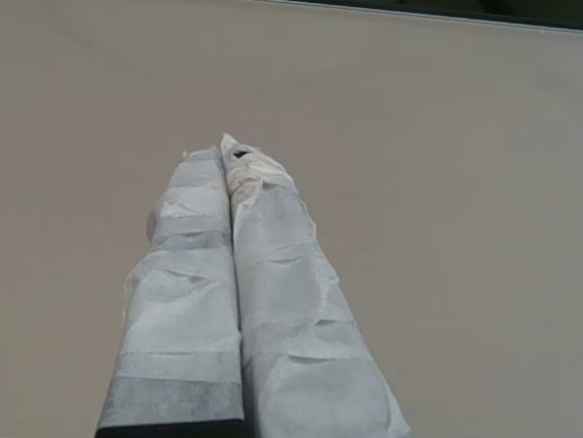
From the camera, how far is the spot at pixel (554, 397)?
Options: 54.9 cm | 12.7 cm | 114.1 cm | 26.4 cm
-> 26.4 cm
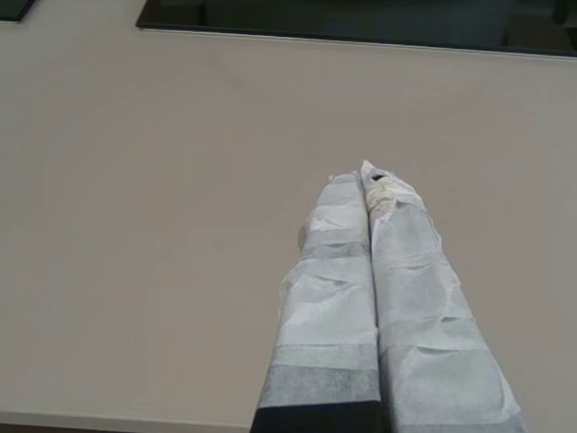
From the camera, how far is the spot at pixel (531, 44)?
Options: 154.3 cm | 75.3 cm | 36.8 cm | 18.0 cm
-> 36.8 cm
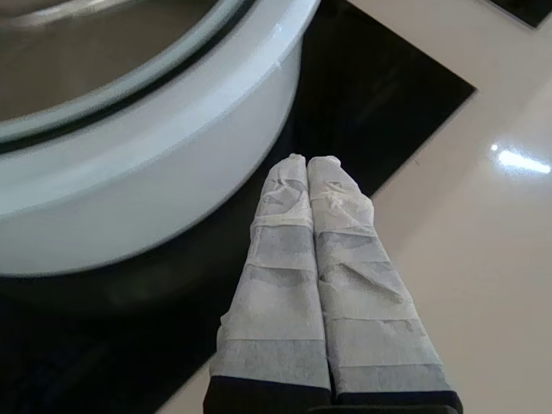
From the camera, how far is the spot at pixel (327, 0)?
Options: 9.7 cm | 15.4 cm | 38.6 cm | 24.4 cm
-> 38.6 cm
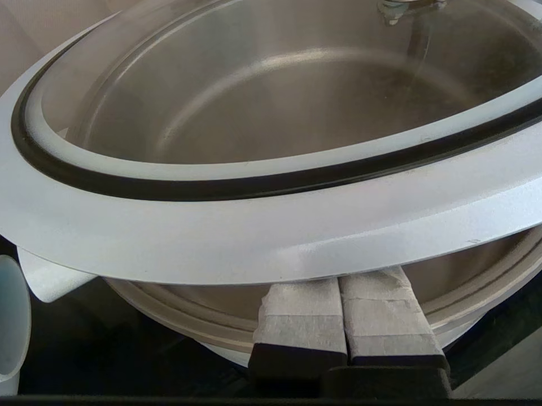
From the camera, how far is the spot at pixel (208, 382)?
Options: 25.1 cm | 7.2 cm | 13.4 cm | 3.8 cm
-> 25.1 cm
